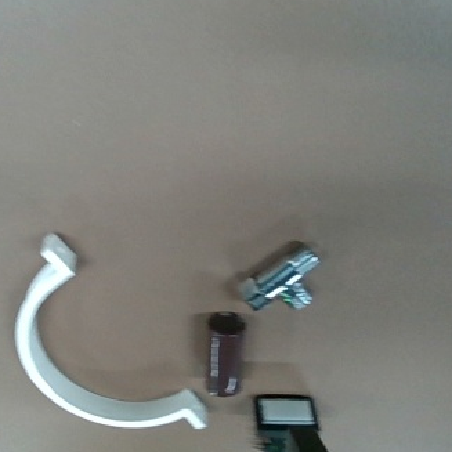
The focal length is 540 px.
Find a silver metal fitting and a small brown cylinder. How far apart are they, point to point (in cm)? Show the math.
Silver metal fitting: pixel (279, 278), depth ≈ 38.0 cm
Small brown cylinder: pixel (226, 355), depth ≈ 40.2 cm
Offset across the image ≈ 6.9 cm
Depth offset = 40.2 - 38.0 = 2.2 cm
Total distance = sqrt(offset across the image^2 + depth offset^2) = sqrt(6.9^2 + 2.2^2) = 7.2 cm
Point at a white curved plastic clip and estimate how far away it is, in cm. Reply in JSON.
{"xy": [57, 383], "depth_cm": 43.7}
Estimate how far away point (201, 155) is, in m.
0.360
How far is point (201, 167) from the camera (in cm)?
36.3
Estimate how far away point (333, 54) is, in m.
0.327
